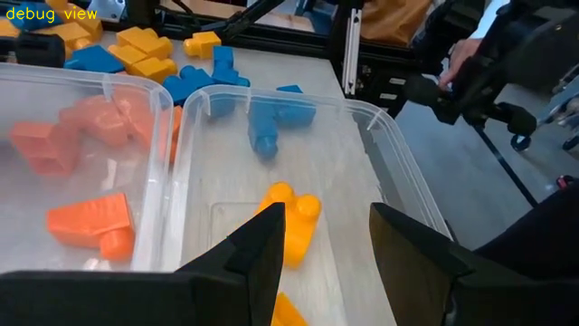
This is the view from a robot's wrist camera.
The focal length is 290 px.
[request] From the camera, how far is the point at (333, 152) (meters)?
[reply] 0.449 m
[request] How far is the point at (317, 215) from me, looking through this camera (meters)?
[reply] 0.305 m
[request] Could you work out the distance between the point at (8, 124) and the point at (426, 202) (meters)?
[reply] 0.387 m
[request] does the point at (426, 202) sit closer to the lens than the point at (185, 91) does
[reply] yes
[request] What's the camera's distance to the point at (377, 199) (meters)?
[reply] 0.414 m
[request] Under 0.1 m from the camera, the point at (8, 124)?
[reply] no
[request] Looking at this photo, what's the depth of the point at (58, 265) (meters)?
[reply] 0.268 m
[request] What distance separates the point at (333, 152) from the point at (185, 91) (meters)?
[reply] 0.232 m
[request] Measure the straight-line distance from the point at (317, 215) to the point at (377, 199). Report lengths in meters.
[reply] 0.145 m
